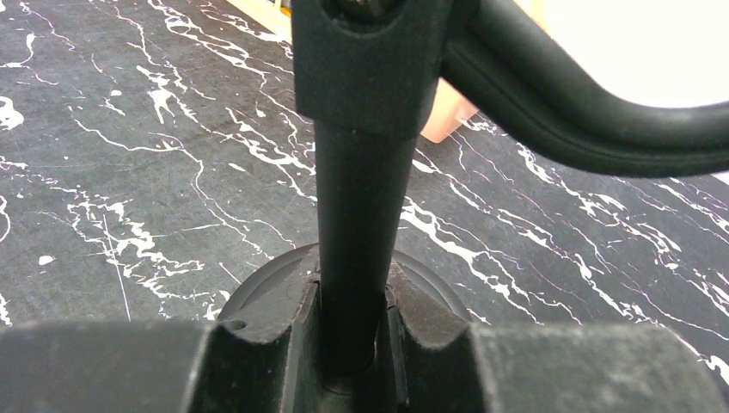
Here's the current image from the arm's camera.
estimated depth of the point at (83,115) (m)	0.216
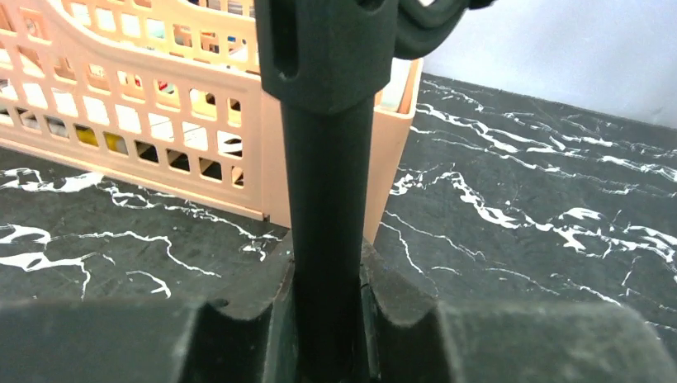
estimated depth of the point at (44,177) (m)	0.219
